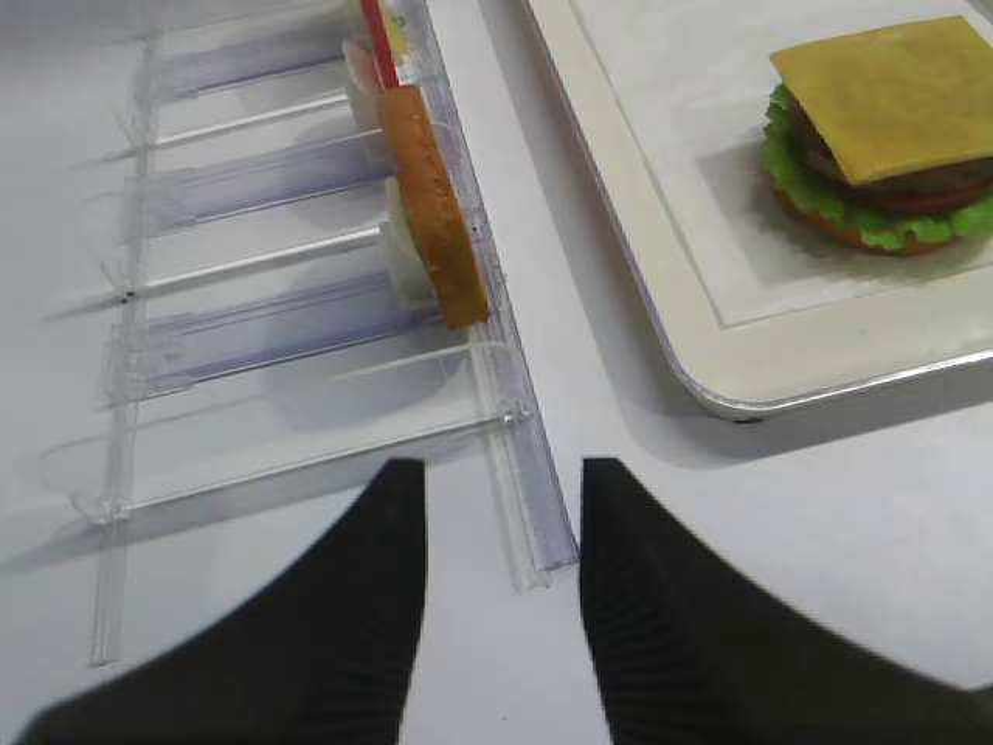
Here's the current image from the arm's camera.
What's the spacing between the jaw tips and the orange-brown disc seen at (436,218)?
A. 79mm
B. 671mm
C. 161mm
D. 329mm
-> C.
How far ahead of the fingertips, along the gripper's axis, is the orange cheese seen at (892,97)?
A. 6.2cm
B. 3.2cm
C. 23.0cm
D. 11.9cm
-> C.
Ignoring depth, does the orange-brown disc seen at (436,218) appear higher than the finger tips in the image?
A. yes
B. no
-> A.
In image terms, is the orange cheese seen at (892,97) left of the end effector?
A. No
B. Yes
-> A.
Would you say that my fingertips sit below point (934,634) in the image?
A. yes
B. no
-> B.
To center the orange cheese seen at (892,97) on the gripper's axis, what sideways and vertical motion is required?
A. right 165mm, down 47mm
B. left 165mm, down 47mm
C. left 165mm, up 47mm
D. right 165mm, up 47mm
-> D.
